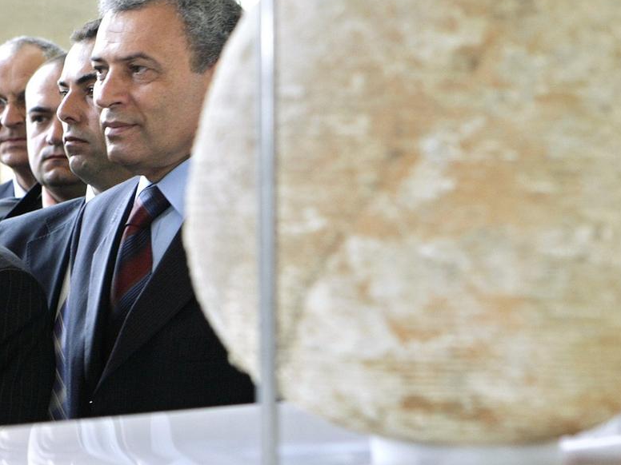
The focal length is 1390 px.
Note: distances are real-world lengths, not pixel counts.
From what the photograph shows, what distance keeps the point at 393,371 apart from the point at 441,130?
0.28 metres

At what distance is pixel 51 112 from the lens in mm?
6438

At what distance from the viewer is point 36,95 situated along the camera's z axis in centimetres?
656

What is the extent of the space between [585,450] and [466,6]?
0.75 m

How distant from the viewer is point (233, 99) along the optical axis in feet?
5.37

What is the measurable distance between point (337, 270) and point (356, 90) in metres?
0.20

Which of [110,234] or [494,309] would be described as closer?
[494,309]

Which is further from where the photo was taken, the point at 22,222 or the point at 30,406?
the point at 22,222

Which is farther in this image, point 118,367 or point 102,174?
point 102,174

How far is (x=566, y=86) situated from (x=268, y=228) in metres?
0.35

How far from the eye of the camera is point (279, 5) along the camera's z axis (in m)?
1.61

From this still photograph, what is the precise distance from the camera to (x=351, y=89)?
4.91 feet

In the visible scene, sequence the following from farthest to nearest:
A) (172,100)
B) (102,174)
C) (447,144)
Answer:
1. (102,174)
2. (172,100)
3. (447,144)

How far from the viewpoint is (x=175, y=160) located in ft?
15.2

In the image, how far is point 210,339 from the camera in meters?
4.06

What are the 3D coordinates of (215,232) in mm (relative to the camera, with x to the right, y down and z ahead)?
(-112, 0, 1642)

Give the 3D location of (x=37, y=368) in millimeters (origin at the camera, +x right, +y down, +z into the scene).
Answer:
(-768, 384, 3890)

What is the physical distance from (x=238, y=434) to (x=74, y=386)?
218 centimetres

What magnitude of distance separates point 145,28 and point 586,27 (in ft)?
11.1

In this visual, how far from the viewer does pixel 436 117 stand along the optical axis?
1465 millimetres

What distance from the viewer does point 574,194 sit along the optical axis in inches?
57.9

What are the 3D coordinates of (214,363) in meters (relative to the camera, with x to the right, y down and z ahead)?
(-0.28, 0.38, 4.03)

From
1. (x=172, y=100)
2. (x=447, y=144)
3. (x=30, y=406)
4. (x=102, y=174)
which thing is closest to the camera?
(x=447, y=144)
